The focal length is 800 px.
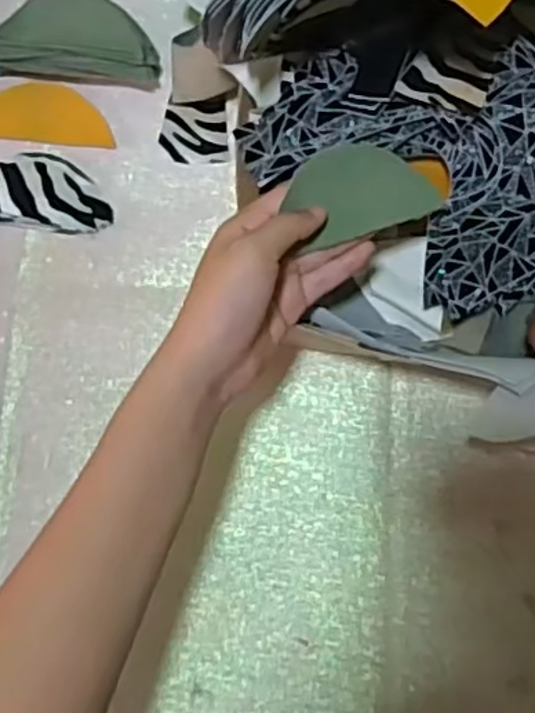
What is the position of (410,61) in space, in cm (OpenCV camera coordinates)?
(8.5, -17.7, 45.2)

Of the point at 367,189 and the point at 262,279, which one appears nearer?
the point at 262,279

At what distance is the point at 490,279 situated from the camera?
0.469 m

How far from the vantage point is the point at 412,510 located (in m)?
0.539

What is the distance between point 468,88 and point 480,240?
0.090m

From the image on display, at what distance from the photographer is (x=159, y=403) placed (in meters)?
0.382

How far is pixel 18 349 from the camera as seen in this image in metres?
0.570

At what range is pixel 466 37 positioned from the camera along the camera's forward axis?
0.447 meters

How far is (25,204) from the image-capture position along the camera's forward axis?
574mm

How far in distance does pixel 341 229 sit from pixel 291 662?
278mm

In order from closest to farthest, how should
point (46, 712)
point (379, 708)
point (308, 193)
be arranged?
1. point (46, 712)
2. point (308, 193)
3. point (379, 708)

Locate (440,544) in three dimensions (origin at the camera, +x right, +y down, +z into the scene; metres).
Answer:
(0.113, 0.117, 0.536)

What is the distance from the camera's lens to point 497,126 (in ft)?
1.426

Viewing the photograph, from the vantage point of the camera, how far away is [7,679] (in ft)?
1.159

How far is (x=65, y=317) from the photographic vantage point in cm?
57.3

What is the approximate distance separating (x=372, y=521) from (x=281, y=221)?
0.770 ft

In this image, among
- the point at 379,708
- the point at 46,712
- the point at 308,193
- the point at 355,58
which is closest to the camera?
the point at 46,712

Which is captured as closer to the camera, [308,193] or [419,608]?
[308,193]

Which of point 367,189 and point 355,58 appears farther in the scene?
point 355,58

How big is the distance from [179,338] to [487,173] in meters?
0.210

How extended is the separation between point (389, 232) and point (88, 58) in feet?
0.836

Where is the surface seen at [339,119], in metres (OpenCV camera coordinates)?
(0.042, -0.141, 0.454)

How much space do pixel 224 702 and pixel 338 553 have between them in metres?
0.107
